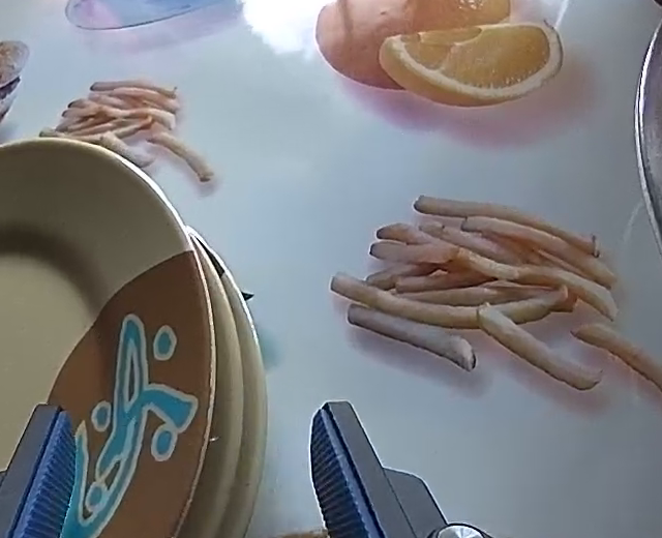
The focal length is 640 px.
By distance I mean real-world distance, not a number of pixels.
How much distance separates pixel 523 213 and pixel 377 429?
63 mm

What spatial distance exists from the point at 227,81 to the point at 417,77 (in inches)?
2.51

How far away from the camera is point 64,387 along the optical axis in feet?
0.445

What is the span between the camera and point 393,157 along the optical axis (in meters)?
0.171

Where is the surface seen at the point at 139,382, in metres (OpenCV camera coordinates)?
(-0.039, 0.023, 0.124)

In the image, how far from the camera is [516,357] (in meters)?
0.138

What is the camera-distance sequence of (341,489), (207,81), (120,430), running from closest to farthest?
(341,489) < (120,430) < (207,81)

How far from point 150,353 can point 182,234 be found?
2.6cm

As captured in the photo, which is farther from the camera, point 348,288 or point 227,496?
point 348,288

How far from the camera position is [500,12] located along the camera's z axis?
185 mm

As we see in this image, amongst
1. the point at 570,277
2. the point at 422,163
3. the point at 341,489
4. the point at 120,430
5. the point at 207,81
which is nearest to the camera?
the point at 341,489

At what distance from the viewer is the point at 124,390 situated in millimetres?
125

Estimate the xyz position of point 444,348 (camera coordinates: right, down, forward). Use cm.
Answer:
(2.6, 1.8, 14.4)

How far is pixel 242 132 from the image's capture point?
0.621 feet

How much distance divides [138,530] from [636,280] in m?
0.120

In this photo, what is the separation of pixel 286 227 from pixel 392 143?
37 millimetres

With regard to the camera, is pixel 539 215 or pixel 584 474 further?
pixel 539 215

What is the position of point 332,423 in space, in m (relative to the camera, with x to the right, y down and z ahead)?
(0.001, 0.027, 0.111)

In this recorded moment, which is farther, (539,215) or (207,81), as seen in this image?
(207,81)

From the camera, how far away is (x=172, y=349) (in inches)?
4.81

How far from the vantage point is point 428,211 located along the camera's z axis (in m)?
0.161

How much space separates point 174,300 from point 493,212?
8.1 cm

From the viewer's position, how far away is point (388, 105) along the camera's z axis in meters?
0.179
